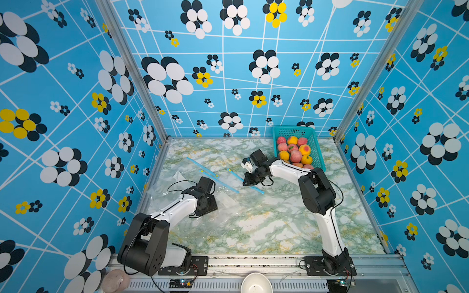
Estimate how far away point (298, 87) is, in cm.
99.4
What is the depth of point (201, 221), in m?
0.857
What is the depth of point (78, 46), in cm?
60.0
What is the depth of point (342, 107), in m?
1.081
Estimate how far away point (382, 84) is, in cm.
88.1
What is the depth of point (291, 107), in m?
1.093
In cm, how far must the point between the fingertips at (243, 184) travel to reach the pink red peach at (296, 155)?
35.1
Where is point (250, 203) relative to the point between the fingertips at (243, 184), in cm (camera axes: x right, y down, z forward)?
3.5, 9.0, -5.7
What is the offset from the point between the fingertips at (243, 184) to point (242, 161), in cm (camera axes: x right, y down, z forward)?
-0.4, -12.6, -2.4
